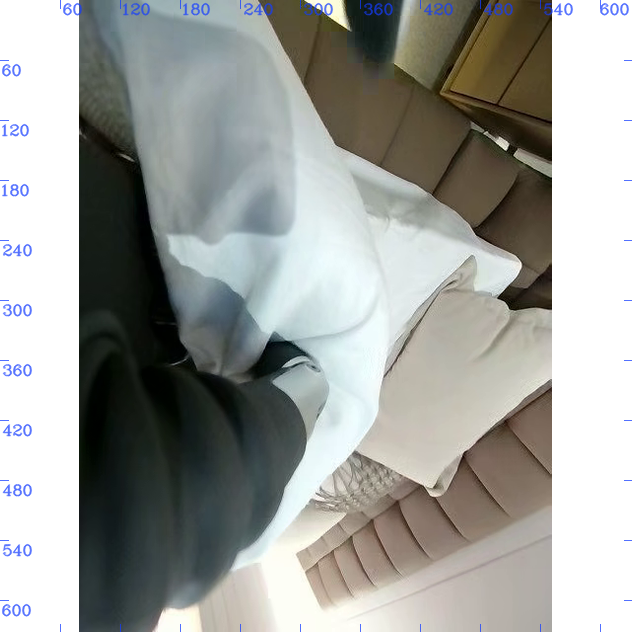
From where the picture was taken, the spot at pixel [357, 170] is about 22.1 inches away.
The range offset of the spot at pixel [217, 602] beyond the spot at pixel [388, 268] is 69.4 inches.
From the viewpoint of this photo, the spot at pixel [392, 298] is 24.6 inches away.
